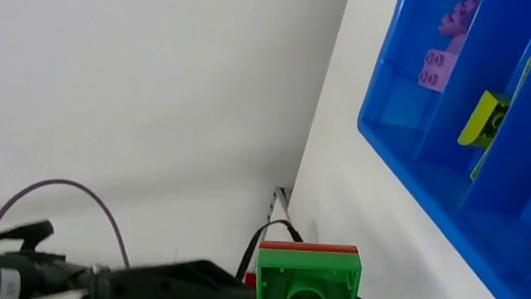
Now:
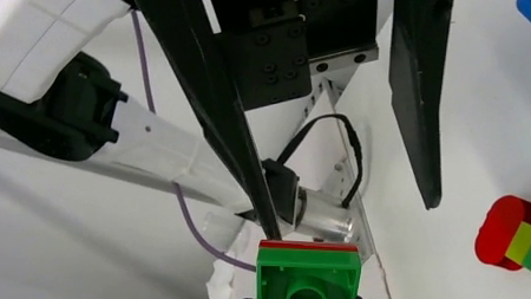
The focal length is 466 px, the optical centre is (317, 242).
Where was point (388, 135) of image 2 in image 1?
[326, 229]
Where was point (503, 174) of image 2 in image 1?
[401, 250]
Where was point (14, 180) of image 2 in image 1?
out of view
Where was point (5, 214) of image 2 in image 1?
out of view
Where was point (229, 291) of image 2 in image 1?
out of view
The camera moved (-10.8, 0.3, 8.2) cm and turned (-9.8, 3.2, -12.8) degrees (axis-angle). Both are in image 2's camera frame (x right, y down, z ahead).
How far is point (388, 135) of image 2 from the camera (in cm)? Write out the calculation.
In image 1: (326, 229)
Lens distortion: small
With the camera's turn undone = (326, 229) rotated by (9.8, -3.2, 12.8) degrees = (312, 148)
Disparity in x = 312 − 388 = -76 px
Pixels from centre = 312 − 317 = -5 px
Depth = (focal length × move right − pixels from centre × move ahead) / disparity = (466 × (-10.8) − (-5) × 8.2) / (-76) = (-5032.8 − (-41)) / (-76) = -4991.8 / (-76) = 65.7 cm
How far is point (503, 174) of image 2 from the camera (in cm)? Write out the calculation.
In image 1: (401, 250)
Lens distortion: small
With the camera's turn undone = (401, 250) rotated by (9.8, -3.2, 12.8) degrees = (380, 186)
Disparity in x = 380 − 503 = -123 px
Pixels from centre = 380 − 317 = 63 px
Depth = (focal length × move right − pixels from centre × move ahead) / disparity = (466 × (-10.8) − 63 × 8.2) / (-123) = (-5032.8 − 516.6) / (-123) = -5549.4 / (-123) = 45.1 cm
